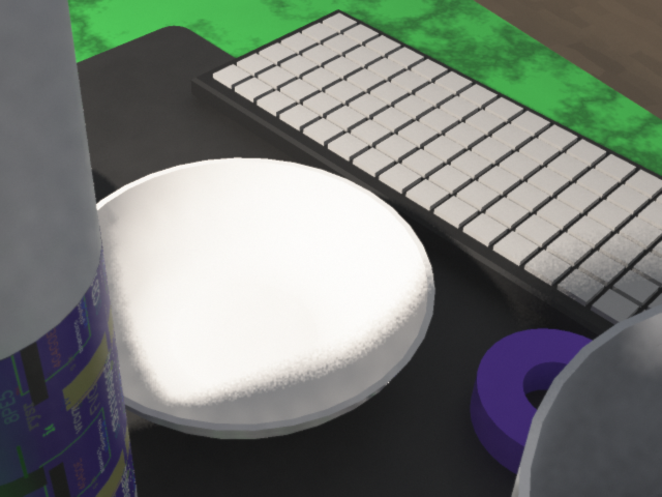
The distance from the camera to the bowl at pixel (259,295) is 468 mm.
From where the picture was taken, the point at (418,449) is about 411 mm away.
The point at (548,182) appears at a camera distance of 524 mm.
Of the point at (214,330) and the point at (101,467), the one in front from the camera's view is the point at (101,467).
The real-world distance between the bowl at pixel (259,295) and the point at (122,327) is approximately 67 mm.
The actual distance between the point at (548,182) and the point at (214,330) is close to 200 mm.
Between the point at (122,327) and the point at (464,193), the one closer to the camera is the point at (122,327).
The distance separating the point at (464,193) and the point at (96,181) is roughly 199 mm.
